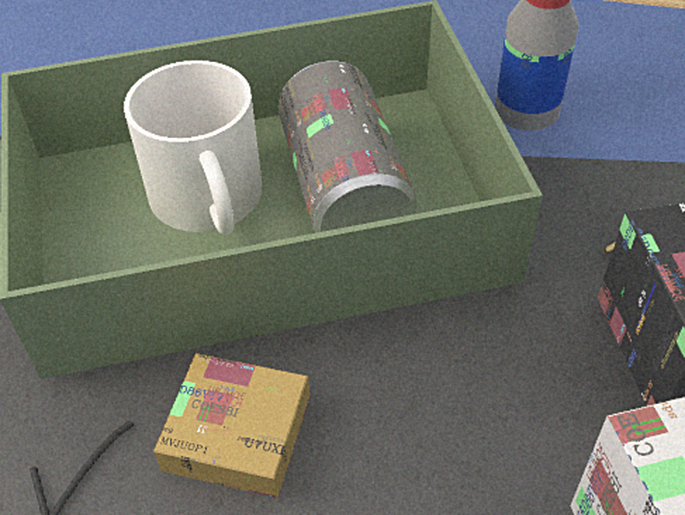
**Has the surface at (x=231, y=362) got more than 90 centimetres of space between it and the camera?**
No

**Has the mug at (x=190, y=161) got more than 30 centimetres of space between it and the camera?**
Yes

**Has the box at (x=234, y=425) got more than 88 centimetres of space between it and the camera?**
No

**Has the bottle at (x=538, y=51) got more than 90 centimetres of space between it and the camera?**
No

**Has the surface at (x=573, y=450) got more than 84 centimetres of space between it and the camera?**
No

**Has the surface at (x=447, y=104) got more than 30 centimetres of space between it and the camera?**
Yes

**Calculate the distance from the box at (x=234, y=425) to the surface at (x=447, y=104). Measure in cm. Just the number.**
29.1

